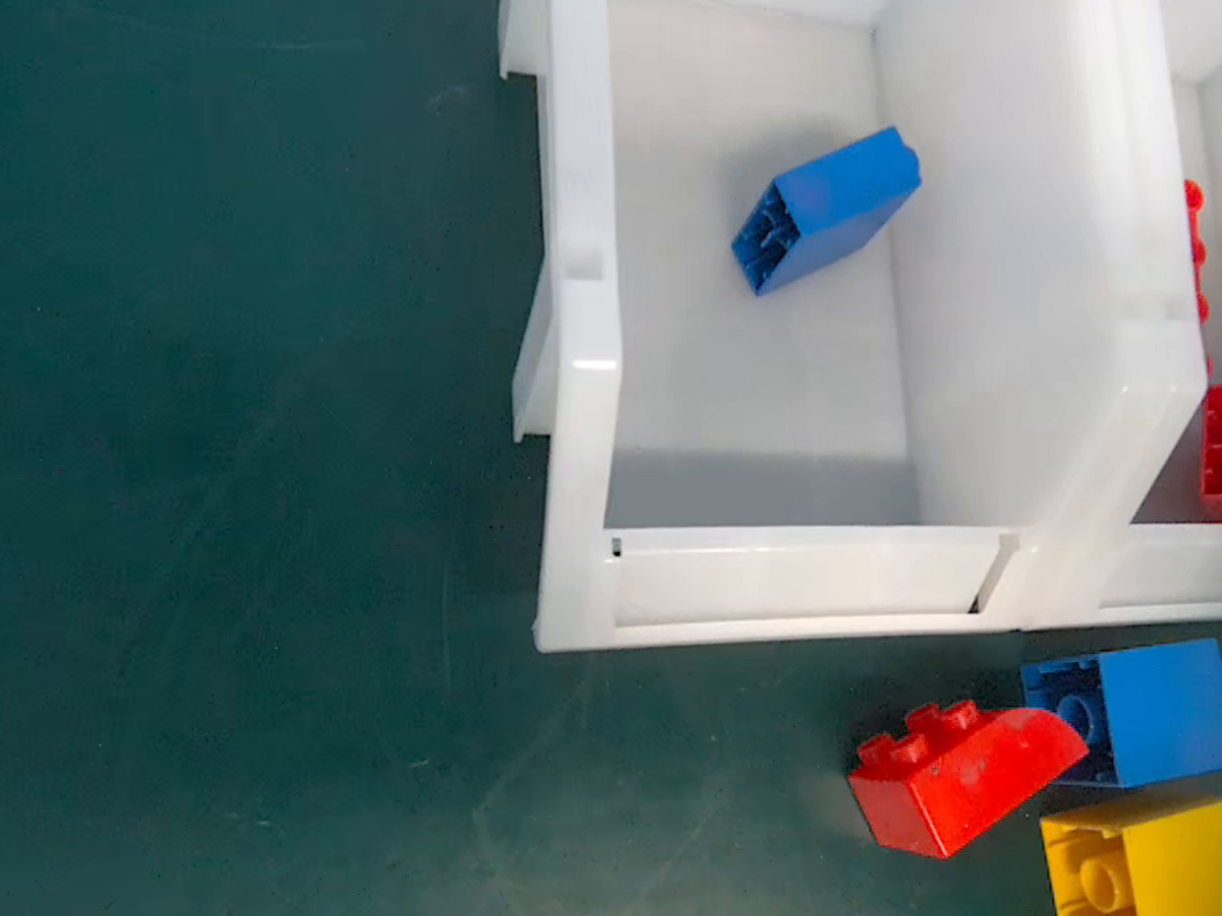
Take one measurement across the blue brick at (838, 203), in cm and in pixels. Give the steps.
Physical span ≈ 5.0 cm
Opposite edges: (734, 254), (919, 164)
Span in pixels = √((919 − 734)² + (254 − 164)²) = 206 px
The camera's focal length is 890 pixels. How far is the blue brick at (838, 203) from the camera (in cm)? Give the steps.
Depth = focal length × physical span ÷ span in pixels = 890 × 5.0 ÷ 206 = 21.6 cm
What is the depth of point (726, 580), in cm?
18.4
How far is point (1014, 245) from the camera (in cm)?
19.9
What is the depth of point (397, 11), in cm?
22.2
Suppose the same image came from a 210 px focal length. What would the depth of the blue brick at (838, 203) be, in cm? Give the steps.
Depth = focal length × physical span ÷ span in pixels = 210 × 5.0 ÷ 206 = 5.1 cm
